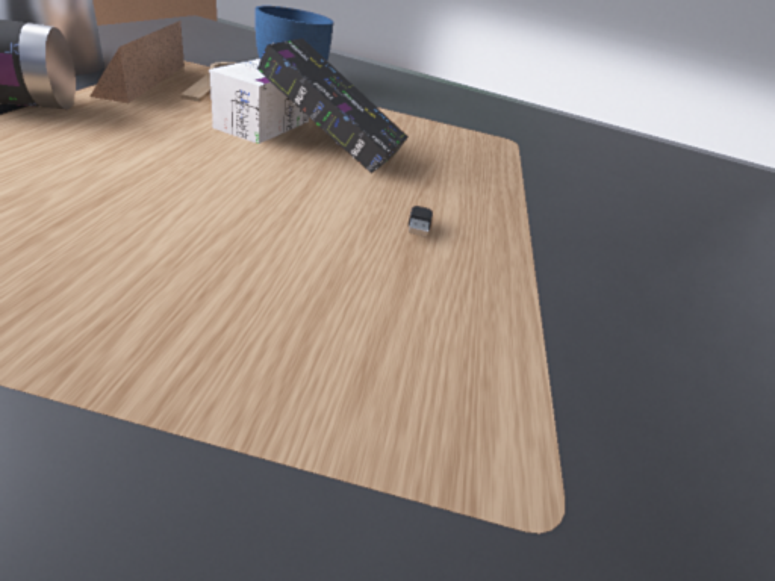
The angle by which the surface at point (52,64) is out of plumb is 0 deg.
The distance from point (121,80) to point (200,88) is 75 mm.
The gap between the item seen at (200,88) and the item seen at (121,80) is 31 mm.
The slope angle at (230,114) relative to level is 90 deg.
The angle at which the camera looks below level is 37 deg.
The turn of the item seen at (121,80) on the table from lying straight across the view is 89 deg.
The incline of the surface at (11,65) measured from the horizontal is 76 deg.
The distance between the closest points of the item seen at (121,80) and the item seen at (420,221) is 265 mm.
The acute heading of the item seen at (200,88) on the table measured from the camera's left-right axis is 89 deg.
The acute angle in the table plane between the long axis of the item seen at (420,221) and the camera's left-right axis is 82 deg.
